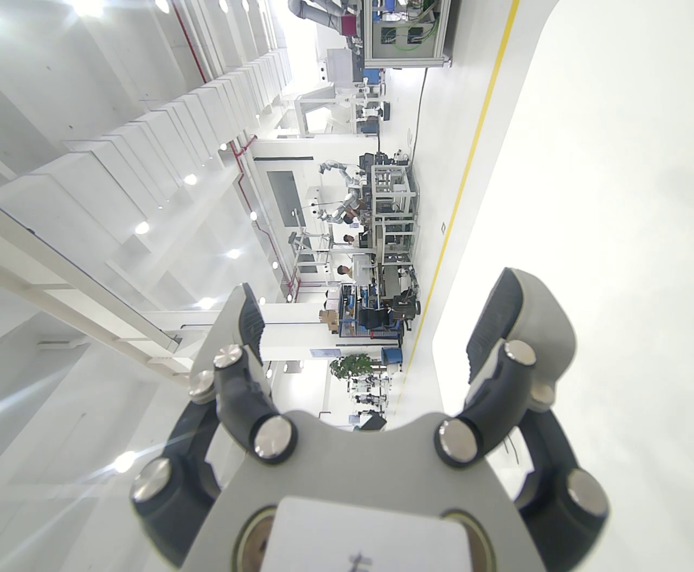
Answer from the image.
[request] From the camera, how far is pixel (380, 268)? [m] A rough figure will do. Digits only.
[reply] 4.9
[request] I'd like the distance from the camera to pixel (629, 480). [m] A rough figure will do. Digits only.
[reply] 0.2
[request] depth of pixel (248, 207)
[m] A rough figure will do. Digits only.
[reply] 6.4
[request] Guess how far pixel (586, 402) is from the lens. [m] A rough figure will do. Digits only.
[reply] 0.3
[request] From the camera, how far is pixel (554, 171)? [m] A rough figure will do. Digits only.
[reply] 0.3
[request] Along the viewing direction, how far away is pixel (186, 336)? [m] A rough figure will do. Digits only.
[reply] 5.4
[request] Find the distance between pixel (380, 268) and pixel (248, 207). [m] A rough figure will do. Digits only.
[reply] 4.1
